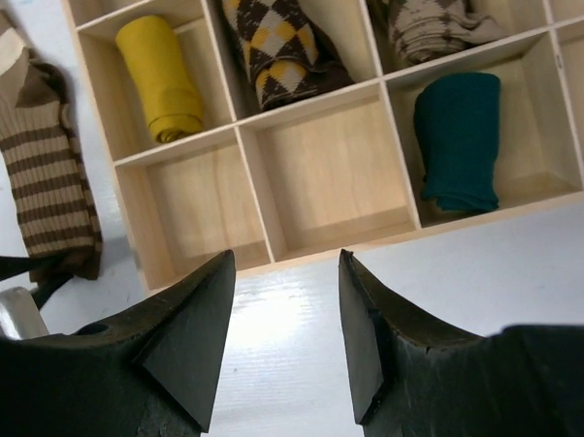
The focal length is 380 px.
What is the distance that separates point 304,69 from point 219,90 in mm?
95

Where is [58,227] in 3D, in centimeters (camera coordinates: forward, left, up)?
(36.7, 22.4, -0.8)

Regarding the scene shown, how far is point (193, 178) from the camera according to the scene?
0.34 meters

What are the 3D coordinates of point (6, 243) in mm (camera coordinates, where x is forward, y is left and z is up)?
(392, 293, -26)

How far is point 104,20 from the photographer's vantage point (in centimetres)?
29.7

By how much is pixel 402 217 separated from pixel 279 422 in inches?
8.70

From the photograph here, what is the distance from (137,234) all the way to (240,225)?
0.09 m

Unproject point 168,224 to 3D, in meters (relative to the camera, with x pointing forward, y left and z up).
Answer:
(0.350, 0.113, -0.005)

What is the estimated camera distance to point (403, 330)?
0.07m

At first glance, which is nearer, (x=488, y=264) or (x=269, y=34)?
(x=269, y=34)

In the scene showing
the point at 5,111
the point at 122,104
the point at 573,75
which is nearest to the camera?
the point at 573,75

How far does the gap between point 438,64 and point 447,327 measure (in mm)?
223

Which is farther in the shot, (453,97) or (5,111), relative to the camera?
(5,111)

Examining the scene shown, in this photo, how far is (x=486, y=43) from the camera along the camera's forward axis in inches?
9.63

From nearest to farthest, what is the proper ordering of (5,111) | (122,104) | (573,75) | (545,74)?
1. (545,74)
2. (573,75)
3. (122,104)
4. (5,111)

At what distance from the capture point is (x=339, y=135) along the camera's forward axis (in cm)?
31.2

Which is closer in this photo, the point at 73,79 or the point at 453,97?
the point at 453,97

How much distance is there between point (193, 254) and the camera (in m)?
0.35

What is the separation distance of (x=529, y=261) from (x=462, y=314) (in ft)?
0.22

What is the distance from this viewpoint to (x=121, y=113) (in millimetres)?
329

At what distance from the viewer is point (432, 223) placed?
27.2cm

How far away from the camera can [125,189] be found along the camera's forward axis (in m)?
0.31

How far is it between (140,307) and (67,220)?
32.6 cm
